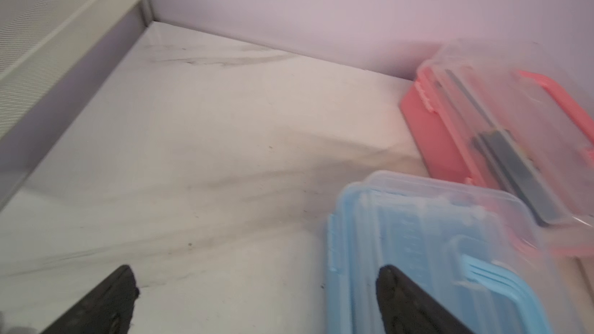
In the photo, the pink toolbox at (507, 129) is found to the right of the gripper.
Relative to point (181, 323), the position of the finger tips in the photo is higher.
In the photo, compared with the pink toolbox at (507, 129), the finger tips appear lower.
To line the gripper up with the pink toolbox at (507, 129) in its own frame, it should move 29 cm right and 3 cm down.
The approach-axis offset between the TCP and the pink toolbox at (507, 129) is 20 cm.
